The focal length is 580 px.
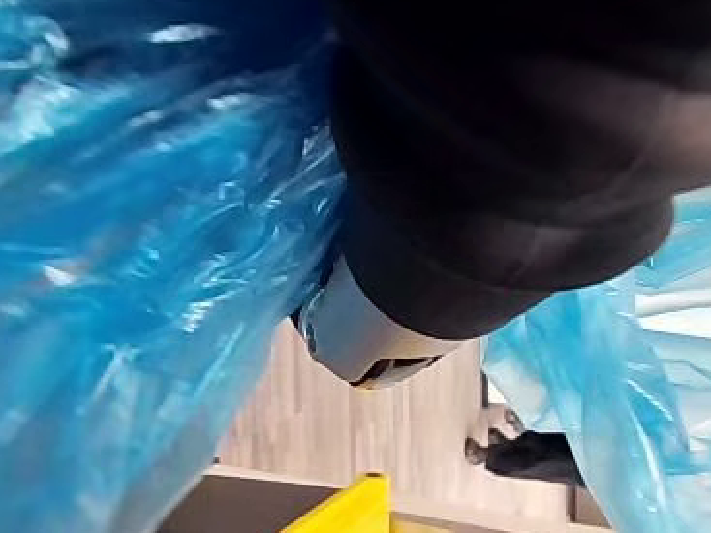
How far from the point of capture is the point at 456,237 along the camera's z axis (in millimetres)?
87

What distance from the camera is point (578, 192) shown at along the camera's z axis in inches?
2.91

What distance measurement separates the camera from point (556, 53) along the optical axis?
0.06 metres

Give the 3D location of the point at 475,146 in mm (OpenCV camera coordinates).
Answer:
(15, -15, 73)

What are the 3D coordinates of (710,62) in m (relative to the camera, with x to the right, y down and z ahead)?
(0.037, -0.021, 0.060)

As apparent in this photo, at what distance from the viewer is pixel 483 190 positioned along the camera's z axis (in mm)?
79

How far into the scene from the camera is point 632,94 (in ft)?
0.20

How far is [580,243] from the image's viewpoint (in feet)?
0.28

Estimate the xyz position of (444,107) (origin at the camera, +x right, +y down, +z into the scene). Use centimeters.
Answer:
(1.1, -2.0, 7.1)

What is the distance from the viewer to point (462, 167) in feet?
0.25

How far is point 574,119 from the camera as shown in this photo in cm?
6.5

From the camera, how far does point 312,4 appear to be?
9.4 cm
